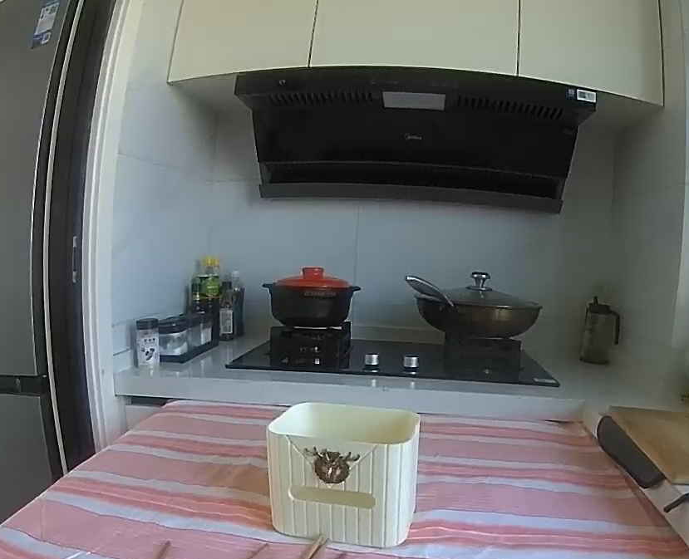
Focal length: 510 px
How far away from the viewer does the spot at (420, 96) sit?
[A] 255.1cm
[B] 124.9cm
[B] 124.9cm
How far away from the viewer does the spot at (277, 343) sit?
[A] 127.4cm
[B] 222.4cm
[A] 127.4cm
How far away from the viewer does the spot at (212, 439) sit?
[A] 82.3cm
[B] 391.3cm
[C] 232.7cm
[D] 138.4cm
[A] 82.3cm
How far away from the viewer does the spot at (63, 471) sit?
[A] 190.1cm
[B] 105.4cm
[B] 105.4cm
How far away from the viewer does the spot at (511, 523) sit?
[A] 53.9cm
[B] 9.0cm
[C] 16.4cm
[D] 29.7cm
[A] 53.9cm
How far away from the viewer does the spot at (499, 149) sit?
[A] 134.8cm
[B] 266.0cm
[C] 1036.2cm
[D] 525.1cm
[A] 134.8cm
